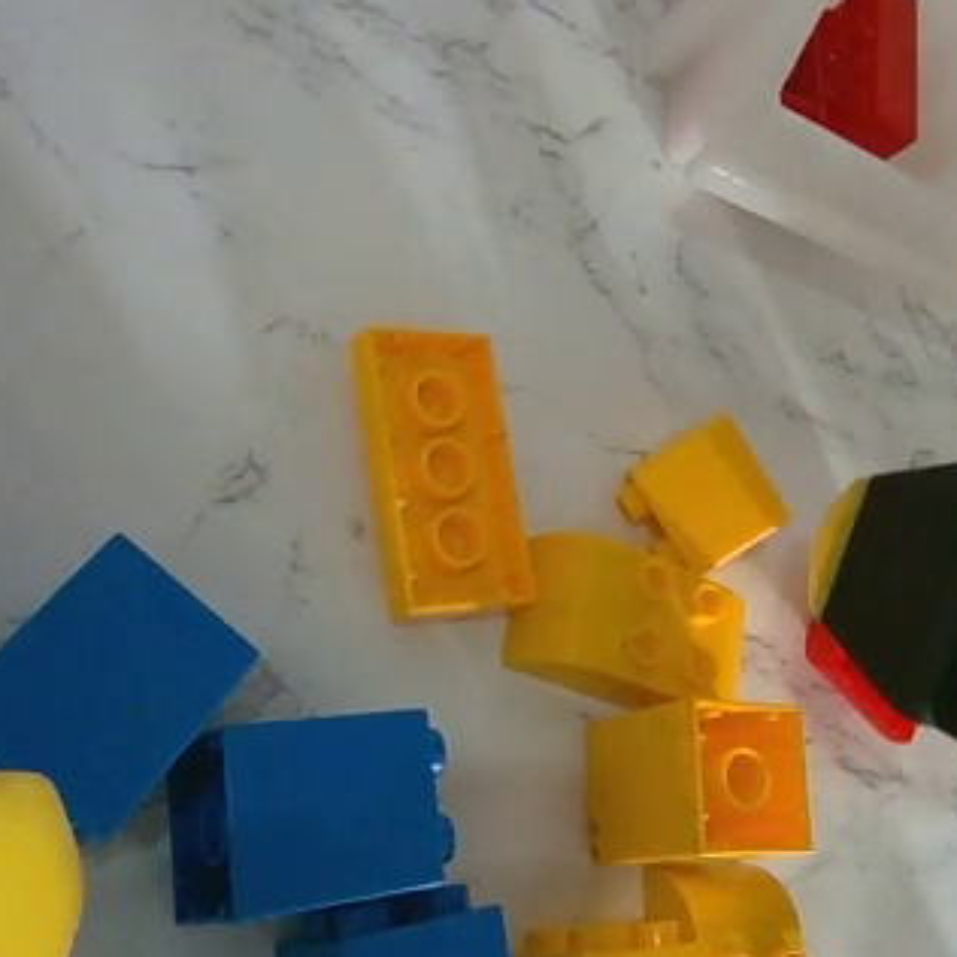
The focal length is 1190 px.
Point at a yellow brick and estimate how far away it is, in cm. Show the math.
Location: (622, 628)
Opposite edges: (606, 697), (653, 556)
Apparent size = sqrt((653 - 606)^2 + (697 - 556)^2) = 149 px
Physical size: about 3.4 cm
Depth = focal length * physical size / apparent size = 1190 * 3.4 / 149 = 27.2 cm
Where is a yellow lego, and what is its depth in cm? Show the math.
Location: (428, 386)
Opposite edges: (423, 335), (463, 613)
Apparent size = sqrt((463 - 423)^2 + (613 - 335)^2) = 281 px
Physical size: about 6.4 cm
Depth = focal length * physical size / apparent size = 1190 * 6.4 / 281 = 27.1 cm
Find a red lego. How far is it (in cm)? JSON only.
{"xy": [852, 83], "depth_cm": 37.4}
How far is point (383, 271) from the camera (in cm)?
28.0
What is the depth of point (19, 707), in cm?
17.8
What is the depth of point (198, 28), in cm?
26.8
